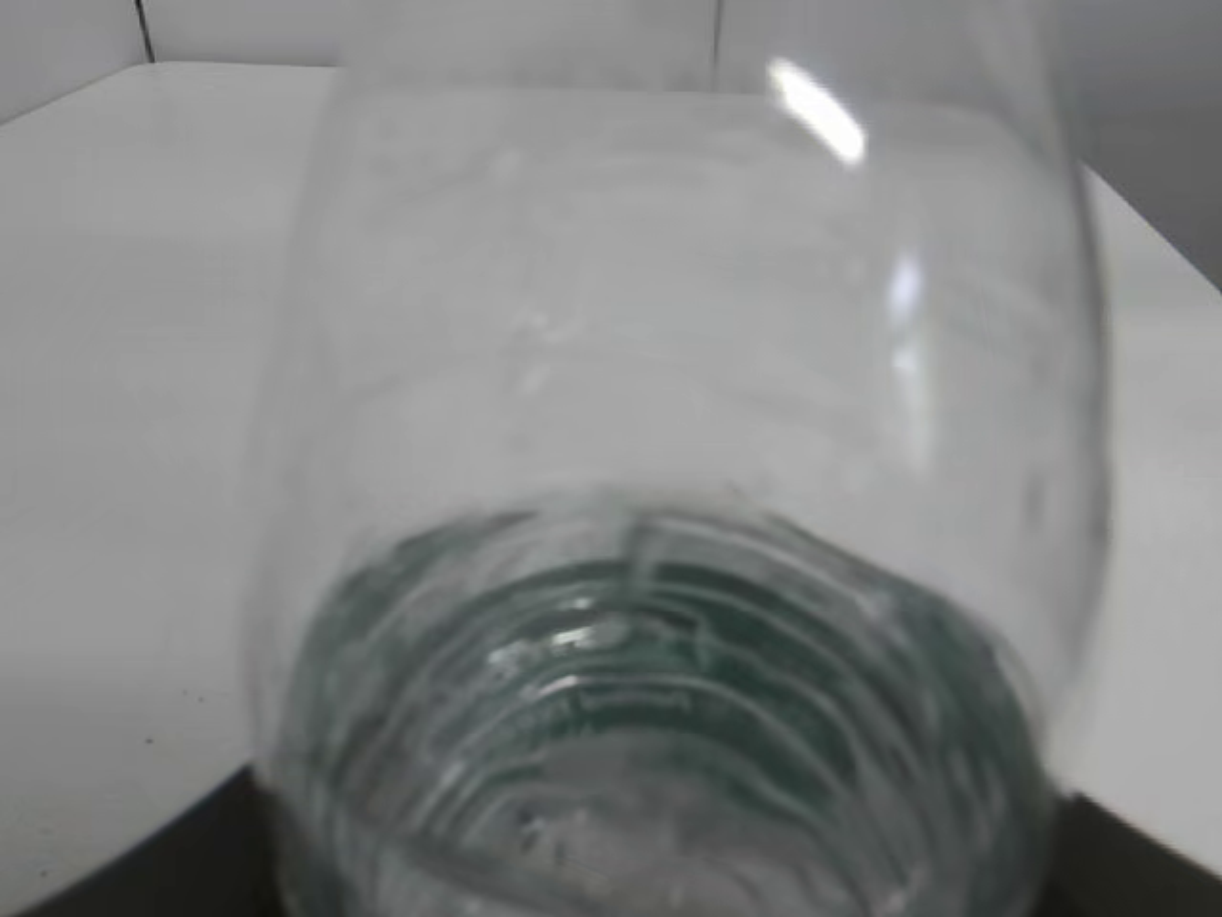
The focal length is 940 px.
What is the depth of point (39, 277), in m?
0.35
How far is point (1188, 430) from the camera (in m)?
0.29
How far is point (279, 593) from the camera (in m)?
0.22
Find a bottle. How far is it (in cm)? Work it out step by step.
Location: (680, 430)
Opposite edges: (260, 458), (1104, 458)
Span in pixels = 1104 - 260 = 844 px
Actual span ≈ 23.9 cm
Depth = focal length * actual span / span in pixels = 940 * 23.9 / 844 = 26.6 cm
